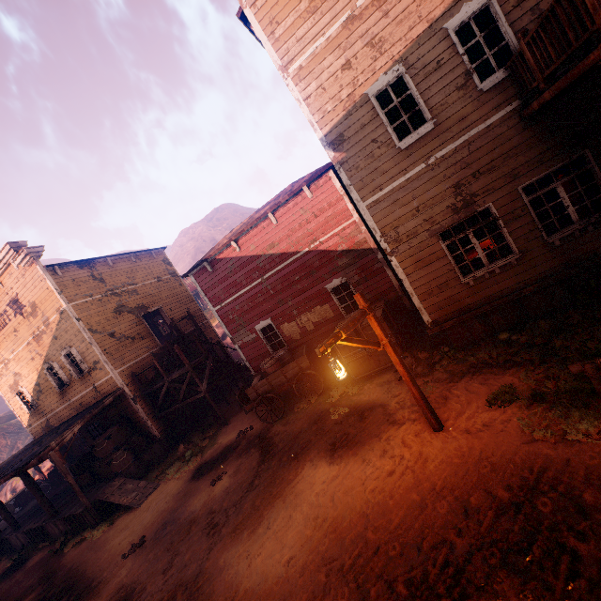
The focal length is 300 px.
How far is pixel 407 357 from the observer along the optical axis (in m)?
10.1

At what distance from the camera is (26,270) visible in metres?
14.9

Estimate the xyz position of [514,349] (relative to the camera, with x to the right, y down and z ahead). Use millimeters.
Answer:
(5202, 1200, 7316)

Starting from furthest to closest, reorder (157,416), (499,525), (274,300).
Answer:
(157,416) > (274,300) > (499,525)

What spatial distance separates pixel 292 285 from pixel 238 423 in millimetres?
6745

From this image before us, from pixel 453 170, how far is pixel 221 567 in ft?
34.2

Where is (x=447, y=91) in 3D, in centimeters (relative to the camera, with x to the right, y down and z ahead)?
(345, -491, 706)

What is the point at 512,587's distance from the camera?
347 centimetres

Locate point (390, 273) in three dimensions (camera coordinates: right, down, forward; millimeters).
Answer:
(3409, -1017, 11422)

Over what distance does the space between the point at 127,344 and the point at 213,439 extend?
7194 mm

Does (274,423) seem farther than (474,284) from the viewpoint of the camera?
Yes

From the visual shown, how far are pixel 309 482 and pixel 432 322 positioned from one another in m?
5.33

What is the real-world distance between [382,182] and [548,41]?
376 cm

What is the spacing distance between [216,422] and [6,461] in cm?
1371

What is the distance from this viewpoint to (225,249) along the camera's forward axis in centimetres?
1334

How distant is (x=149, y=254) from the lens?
2059 cm

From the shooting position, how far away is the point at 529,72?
5.93m

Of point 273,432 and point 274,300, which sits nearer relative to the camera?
point 273,432

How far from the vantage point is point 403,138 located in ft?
27.1

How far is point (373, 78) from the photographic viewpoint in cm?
745

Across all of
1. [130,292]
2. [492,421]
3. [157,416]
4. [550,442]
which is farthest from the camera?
[130,292]

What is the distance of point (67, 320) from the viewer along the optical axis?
14961mm

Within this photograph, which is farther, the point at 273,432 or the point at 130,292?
the point at 130,292
